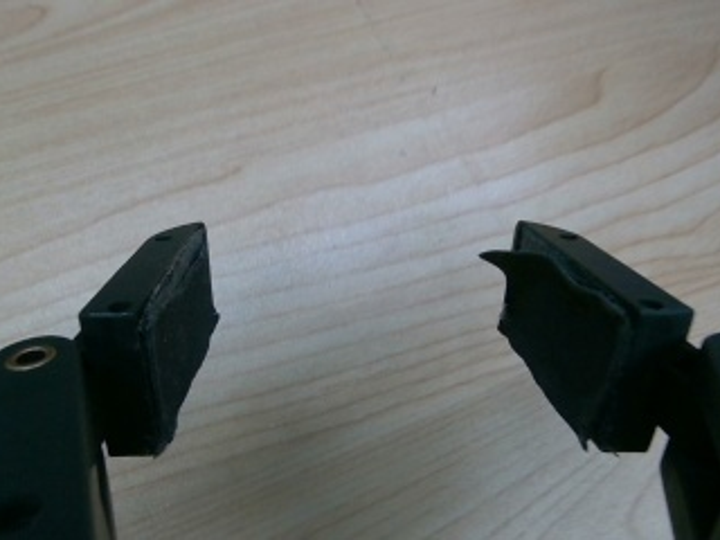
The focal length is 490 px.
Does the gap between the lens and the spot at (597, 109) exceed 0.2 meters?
no
